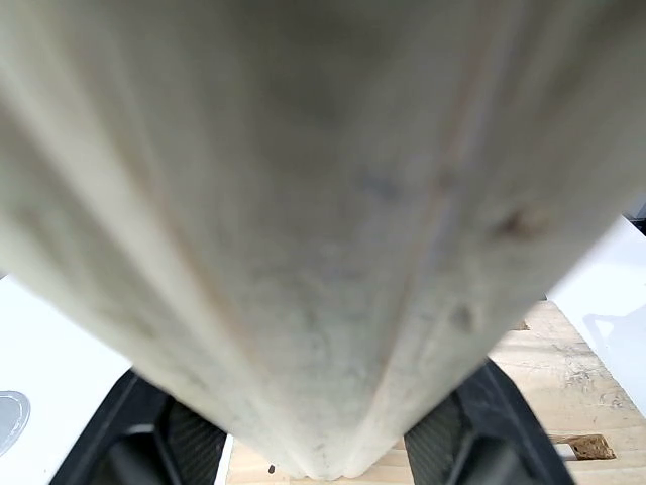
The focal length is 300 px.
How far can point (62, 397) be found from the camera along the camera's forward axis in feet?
0.71

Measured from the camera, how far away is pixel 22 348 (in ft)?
0.81

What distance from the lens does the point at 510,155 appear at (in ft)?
0.12

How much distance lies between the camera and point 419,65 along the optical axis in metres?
0.03

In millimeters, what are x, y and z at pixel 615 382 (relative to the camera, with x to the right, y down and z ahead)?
(158, 64, 165)

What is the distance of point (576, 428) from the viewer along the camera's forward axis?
0.485 ft

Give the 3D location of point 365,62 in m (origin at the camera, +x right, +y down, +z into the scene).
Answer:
(0.005, -0.022, 0.034)

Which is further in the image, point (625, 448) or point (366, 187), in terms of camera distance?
point (625, 448)

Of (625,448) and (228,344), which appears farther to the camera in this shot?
(625,448)

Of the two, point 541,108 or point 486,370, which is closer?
point 541,108

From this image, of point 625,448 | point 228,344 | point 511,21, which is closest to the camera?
point 511,21

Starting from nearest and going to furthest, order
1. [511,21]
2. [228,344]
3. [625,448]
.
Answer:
[511,21], [228,344], [625,448]

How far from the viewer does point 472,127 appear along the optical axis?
0.04 meters

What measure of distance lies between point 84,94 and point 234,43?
0.78 inches

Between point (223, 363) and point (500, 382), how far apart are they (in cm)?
5.2

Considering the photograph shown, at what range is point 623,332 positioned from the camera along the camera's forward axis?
0.26 metres

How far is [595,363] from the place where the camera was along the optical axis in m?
0.17

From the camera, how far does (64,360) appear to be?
0.779ft

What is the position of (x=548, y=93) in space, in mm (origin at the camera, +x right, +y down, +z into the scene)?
(26, -20, 35)

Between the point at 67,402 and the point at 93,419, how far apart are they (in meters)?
0.22

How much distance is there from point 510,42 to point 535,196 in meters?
0.02

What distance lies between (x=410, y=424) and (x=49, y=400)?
263mm
